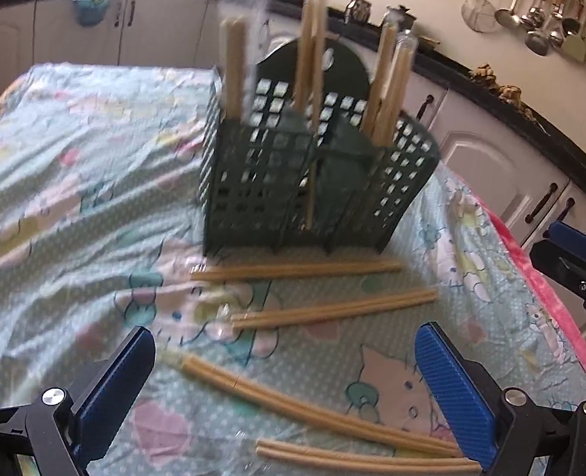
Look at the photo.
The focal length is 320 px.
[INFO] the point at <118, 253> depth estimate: 20.9 cm.
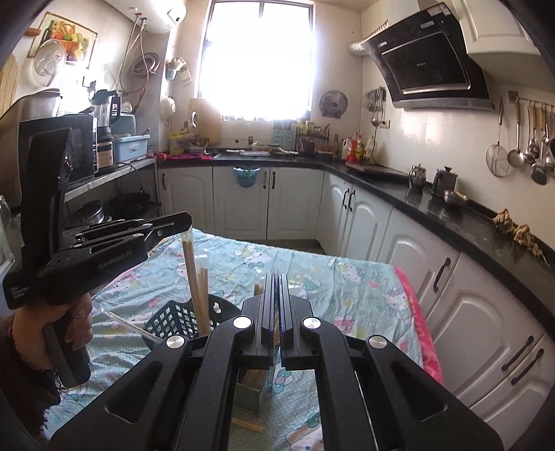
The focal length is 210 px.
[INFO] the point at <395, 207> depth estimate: 76.3 cm.
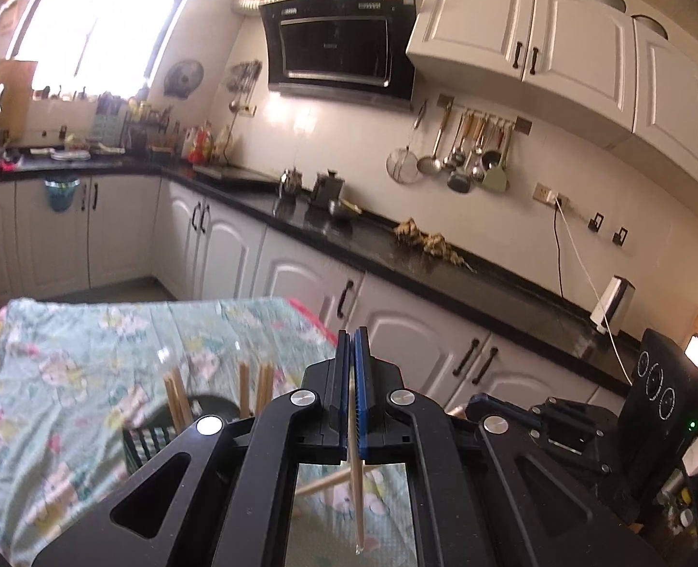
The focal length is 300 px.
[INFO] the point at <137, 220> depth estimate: 124.0 cm.
